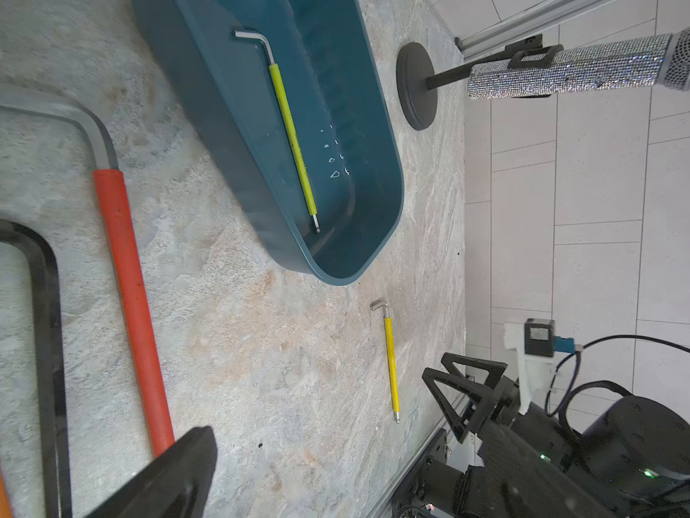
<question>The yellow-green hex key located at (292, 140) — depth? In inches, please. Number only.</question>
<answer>10</answer>
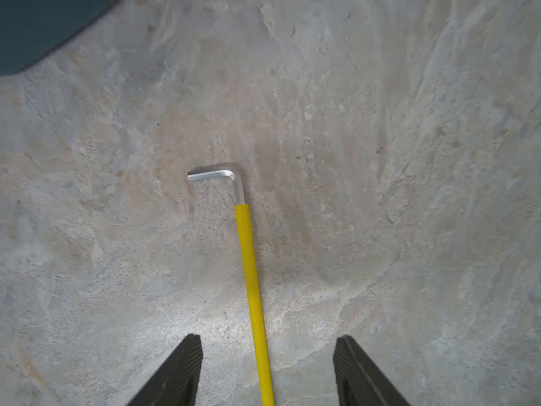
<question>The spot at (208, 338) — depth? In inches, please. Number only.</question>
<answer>6</answer>
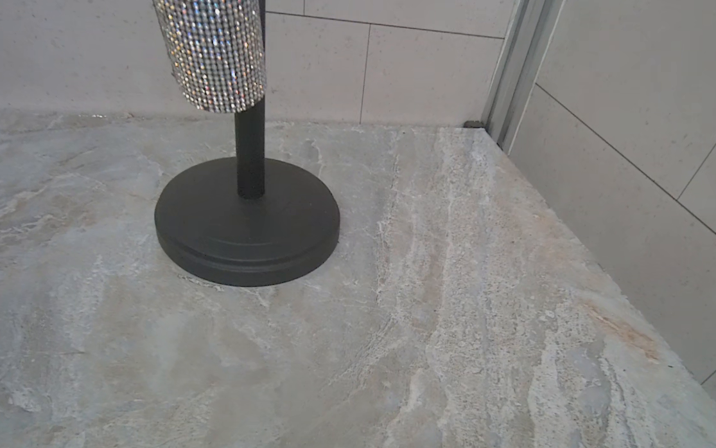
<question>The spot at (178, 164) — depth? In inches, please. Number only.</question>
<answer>14</answer>
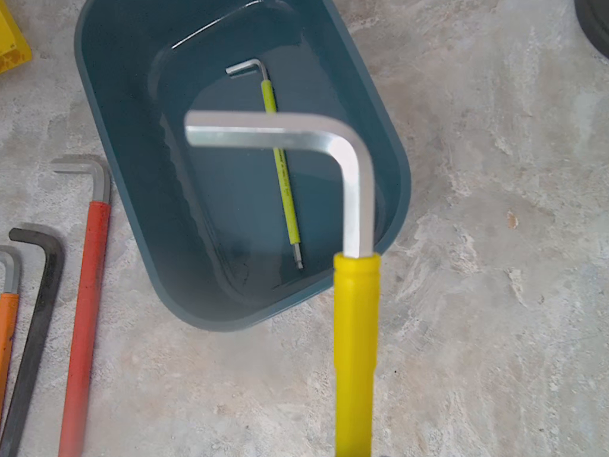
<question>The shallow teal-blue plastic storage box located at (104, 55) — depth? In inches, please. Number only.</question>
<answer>12</answer>
